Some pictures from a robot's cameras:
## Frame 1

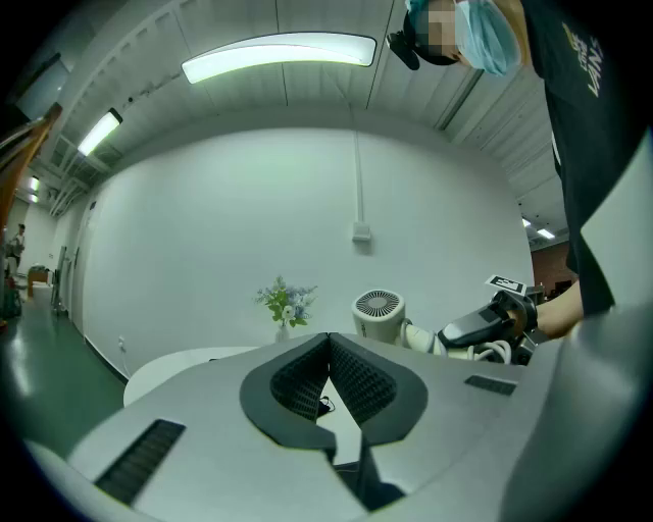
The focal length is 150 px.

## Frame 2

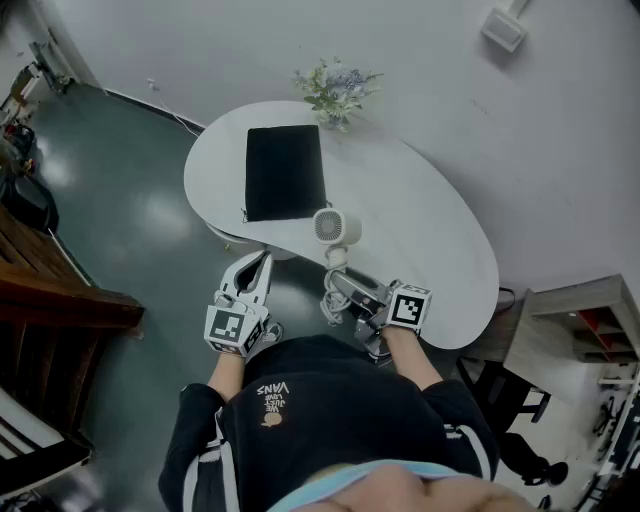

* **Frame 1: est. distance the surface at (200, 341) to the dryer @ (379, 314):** 97.0 cm
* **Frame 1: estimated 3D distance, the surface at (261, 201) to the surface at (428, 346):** 95.7 cm
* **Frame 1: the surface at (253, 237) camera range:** 78.1 cm
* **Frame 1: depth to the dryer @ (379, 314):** 18.7 cm
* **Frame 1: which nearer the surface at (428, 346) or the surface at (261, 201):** the surface at (428, 346)
